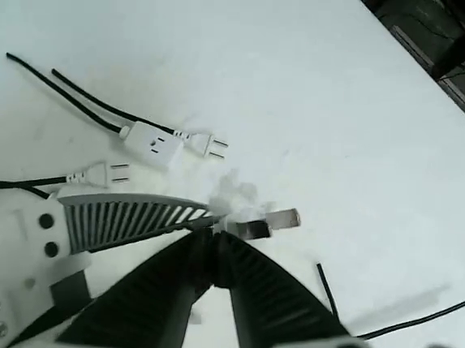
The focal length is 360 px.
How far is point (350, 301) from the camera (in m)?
0.347
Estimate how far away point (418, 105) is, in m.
0.404
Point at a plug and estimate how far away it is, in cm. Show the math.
Location: (150, 145)
Opposite edges: (121, 130), (176, 157)
Apparent size = √((176 - 121)² + (157 - 130)²) = 61 px
Real size ≈ 5.6 cm
Depth = focal length · real size / apparent size = 360 · 5.6 / 61 = 33.0 cm
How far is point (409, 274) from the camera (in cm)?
36.2
